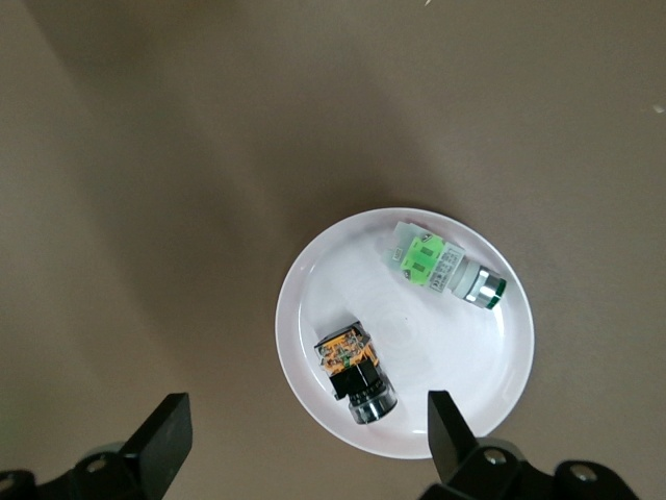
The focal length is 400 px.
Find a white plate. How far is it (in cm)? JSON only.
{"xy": [438, 343], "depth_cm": 29.9}
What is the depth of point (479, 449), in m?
0.109
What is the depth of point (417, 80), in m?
0.289
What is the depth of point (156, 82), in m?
0.337
